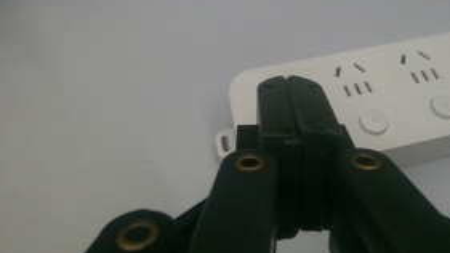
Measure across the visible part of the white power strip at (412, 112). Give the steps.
Actual size ~ 7.1 cm
Endpoints: (400, 43), (421, 160)
Size in pixels = sqrt((421 - 400)**2 + (160 - 43)**2) = 119 px
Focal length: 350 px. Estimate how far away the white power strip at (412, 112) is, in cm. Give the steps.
Distance from the camera = focal length * actual size / size in pixels = 350 * 7.1 / 119 = 20.9 cm
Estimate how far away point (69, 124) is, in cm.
22.5
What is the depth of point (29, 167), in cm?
20.8
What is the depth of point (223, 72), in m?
0.25
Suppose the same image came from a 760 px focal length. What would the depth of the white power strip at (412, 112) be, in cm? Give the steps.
Distance from the camera = focal length * actual size / size in pixels = 760 * 7.1 / 119 = 45.3 cm
